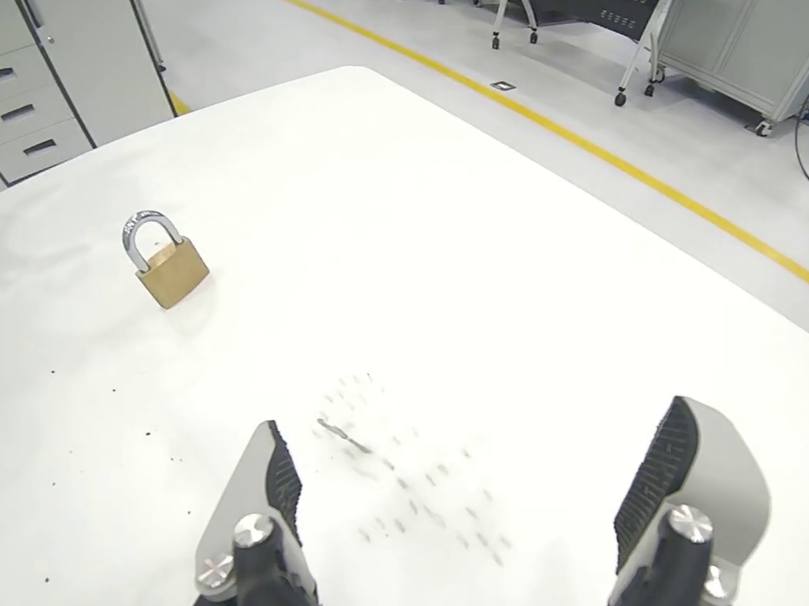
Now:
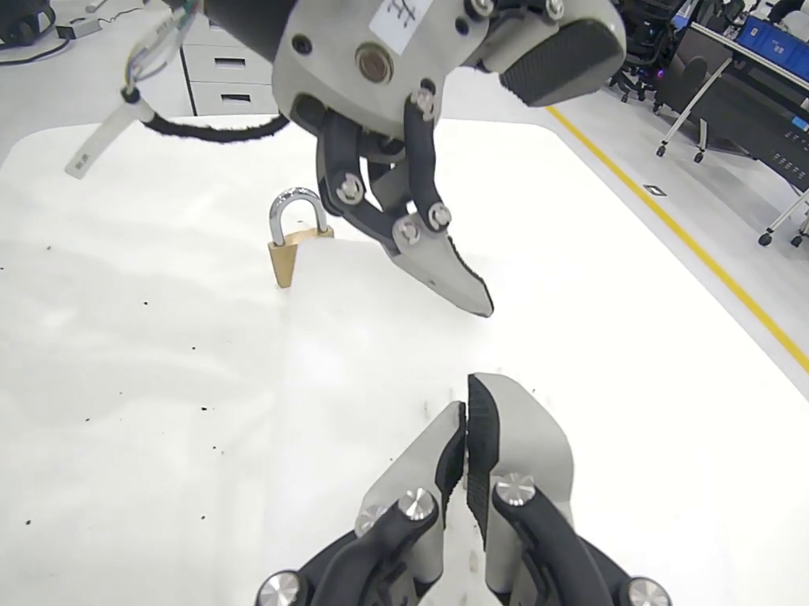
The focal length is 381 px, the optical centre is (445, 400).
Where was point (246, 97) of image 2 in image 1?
[51, 142]
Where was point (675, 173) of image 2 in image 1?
[517, 62]
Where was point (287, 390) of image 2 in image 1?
[210, 392]
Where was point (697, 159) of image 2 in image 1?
[532, 40]
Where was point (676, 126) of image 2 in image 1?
[501, 12]
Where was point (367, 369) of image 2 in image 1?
[272, 347]
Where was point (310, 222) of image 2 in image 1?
[165, 240]
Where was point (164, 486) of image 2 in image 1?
[140, 509]
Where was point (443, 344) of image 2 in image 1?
[330, 301]
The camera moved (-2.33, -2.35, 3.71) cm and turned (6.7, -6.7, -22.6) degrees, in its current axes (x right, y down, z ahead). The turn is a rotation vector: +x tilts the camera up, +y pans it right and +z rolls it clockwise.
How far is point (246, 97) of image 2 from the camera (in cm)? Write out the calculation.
Same point in image 1: (51, 142)
Lens distortion: too large to triangulate
Estimated depth ≈ 163.3 cm
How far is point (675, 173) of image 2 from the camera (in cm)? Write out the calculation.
Same point in image 1: (517, 62)
Lens distortion: too large to triangulate
Estimated depth ≈ 246.7 cm
